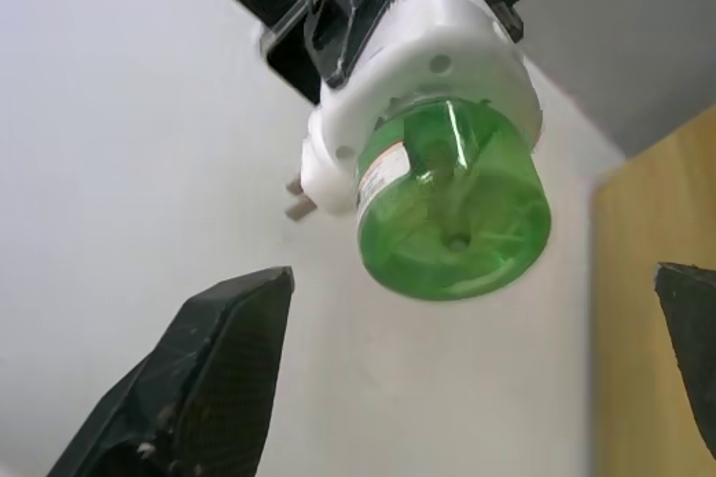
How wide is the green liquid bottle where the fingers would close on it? Around 4.5 cm.
